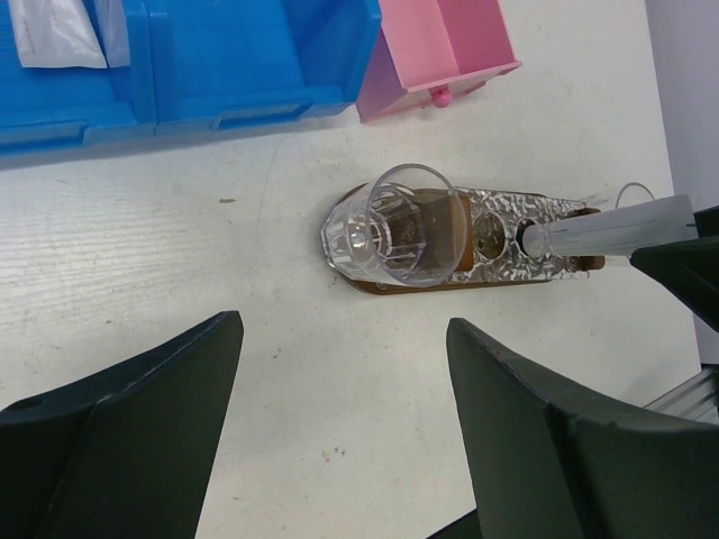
Input: What's nearer the camera in this picture, pixel [188, 222] or pixel [653, 76]? Tell me briefly.
Output: Pixel [188, 222] is closer to the camera.
Input: what is distance of pixel [574, 173] to the camera
Tell me briefly.
Output: About 57.2 centimetres.
Input: Say how much deeper pixel [553, 112] sits than pixel [549, 217]. Tell me briefly.
Output: by 15.8 centimetres
Input: What's the as-the-crow-flies distance from pixel [574, 173] to pixel [549, 217]? Tell me briefly.
Output: Around 21.9 centimetres, point to point.
Input: please estimate depth for pixel [218, 394]
Tell me briefly.
Output: 12.8 centimetres.
Input: Distance between pixel [218, 394] and pixel [653, 76] please
Tell me briefly.
Output: I get 82.8 centimetres.
Input: I need to know: is pixel [406, 326] over 34 centimetres from the camera?
Output: Yes.
Input: Not the pixel distance, the real one: how far is pixel [188, 222] from pixel [406, 326]? Tell me briefly.
Output: I'd say 21.8 centimetres.
